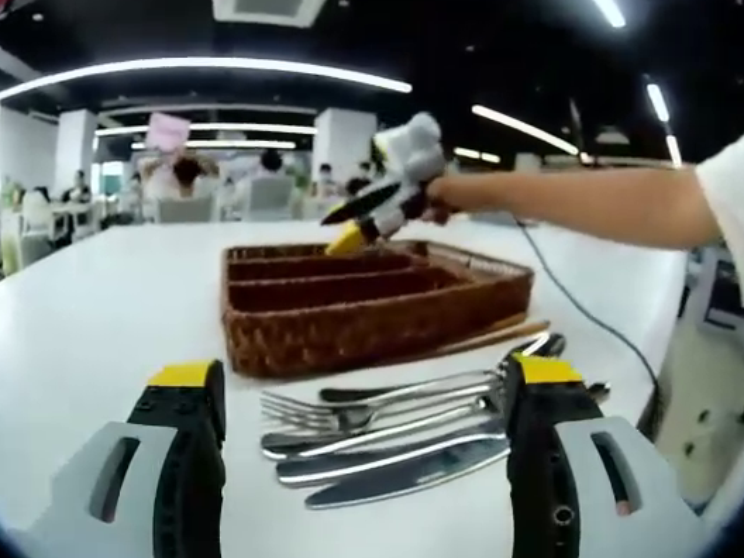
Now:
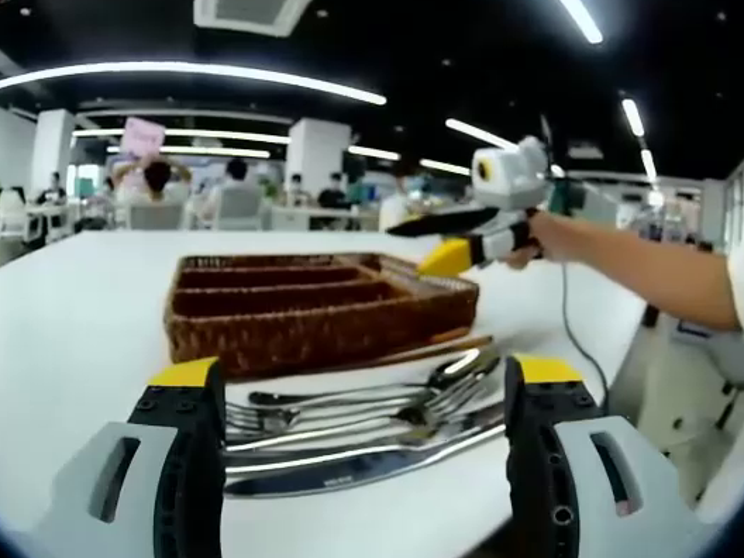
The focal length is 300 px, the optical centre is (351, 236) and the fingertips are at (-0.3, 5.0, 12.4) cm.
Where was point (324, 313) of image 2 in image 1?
[391, 302]
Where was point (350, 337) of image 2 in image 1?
[413, 327]
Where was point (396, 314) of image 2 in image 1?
[456, 302]
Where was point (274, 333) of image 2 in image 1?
[342, 325]
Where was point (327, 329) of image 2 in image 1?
[391, 319]
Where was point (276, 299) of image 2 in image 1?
[335, 289]
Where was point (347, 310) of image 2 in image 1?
[411, 299]
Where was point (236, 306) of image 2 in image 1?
[295, 298]
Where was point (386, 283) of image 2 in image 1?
[442, 270]
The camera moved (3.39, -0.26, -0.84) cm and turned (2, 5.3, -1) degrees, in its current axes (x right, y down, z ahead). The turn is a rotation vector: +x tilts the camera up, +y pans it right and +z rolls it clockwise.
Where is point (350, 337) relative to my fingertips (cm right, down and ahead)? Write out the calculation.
Match in image 1: (413, 327)
Lens distortion: too large to triangulate
Depth by eye ≈ 25.5 cm
Right of the camera ≈ -0.1 cm
Down from the camera ≈ 9.0 cm
From the fingertips = (right, down, depth) − fingertips = (-0.1, 9.0, 25.5) − (-0.3, 5.0, 12.4) = (0.2, 4.0, 13.1) cm
If I closed now, would that point be between the fingertips? no
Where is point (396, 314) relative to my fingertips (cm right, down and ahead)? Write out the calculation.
Match in image 1: (456, 302)
Lens distortion: too large to triangulate
Depth by eye ≈ 27.8 cm
Right of the camera ≈ 4.3 cm
Down from the camera ≈ 7.5 cm
From the fingertips = (right, down, depth) − fingertips = (4.3, 7.5, 27.8) − (-0.3, 5.0, 12.4) = (4.6, 2.5, 15.4) cm
If I closed now, would that point be between the fingertips? no
